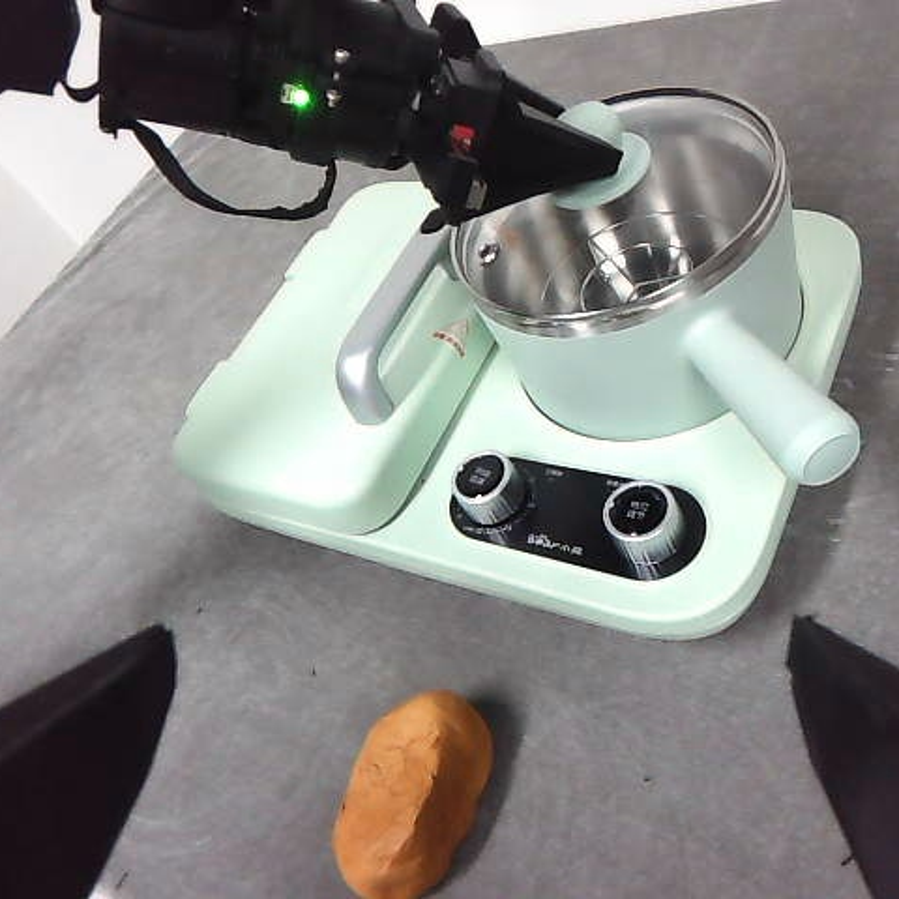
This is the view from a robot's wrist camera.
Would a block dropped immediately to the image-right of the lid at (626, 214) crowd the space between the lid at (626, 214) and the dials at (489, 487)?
no

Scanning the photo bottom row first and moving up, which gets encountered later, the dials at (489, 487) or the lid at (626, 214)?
the lid

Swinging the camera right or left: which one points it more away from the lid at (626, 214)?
left

